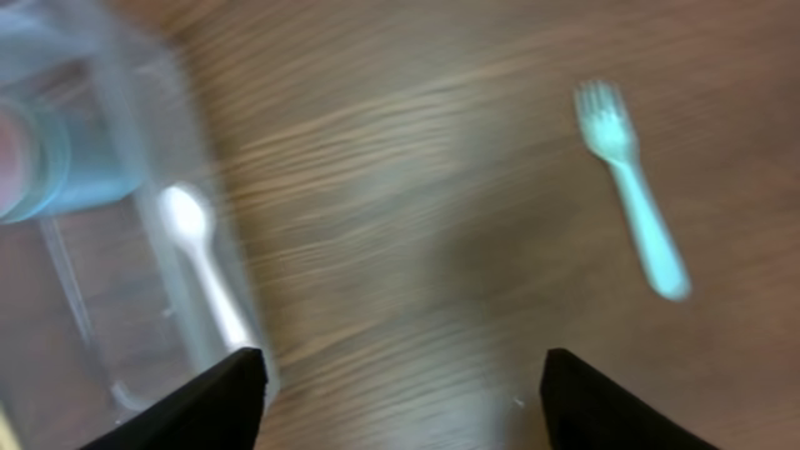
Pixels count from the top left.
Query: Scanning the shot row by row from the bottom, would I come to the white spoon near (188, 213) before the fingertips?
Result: No.
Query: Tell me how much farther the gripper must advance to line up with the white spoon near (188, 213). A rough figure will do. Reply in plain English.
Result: Approximately 23 cm.
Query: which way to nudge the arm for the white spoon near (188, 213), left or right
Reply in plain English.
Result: Looks like left.
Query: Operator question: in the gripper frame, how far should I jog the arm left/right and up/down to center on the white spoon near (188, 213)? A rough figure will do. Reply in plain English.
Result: Shift 17 cm to the left and 6 cm down.
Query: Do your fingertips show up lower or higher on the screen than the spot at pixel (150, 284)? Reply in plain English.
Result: The fingertips are lower in the photo.
